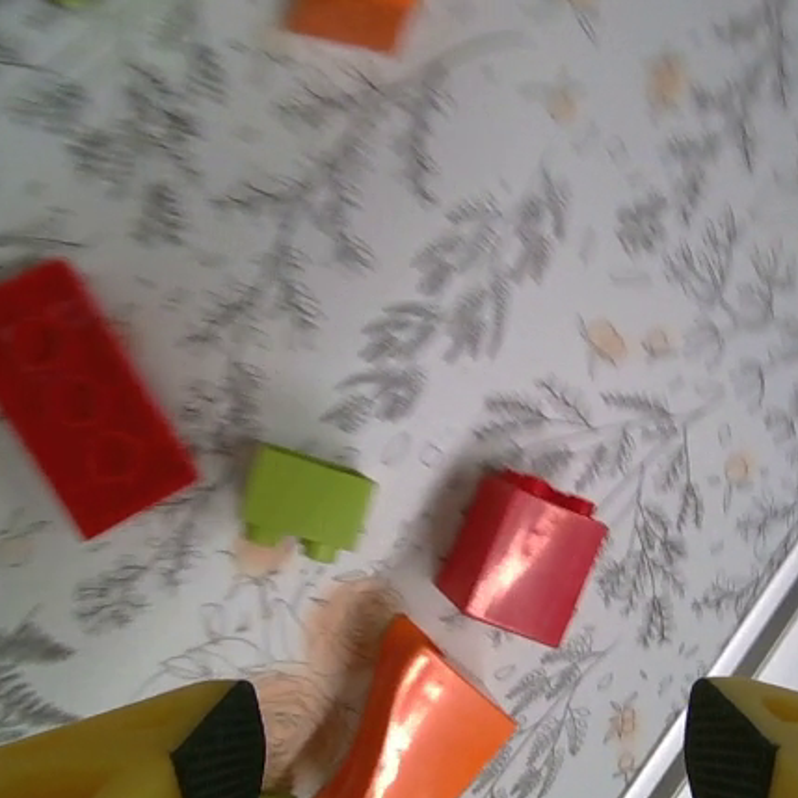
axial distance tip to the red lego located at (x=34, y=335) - 0.098 metres
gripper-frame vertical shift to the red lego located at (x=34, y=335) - 0.020 metres up
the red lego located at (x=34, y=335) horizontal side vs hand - left
